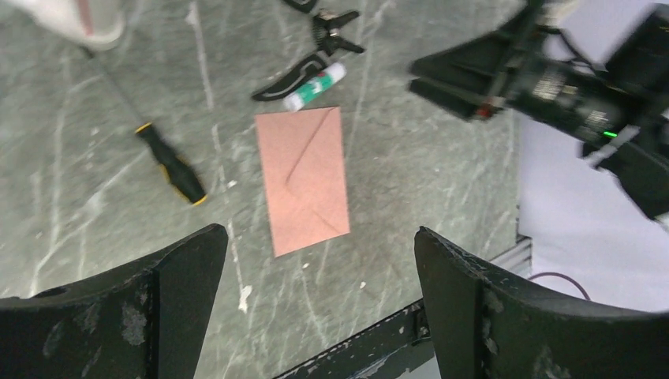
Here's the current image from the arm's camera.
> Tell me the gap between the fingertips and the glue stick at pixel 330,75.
Approx. 28.4 cm
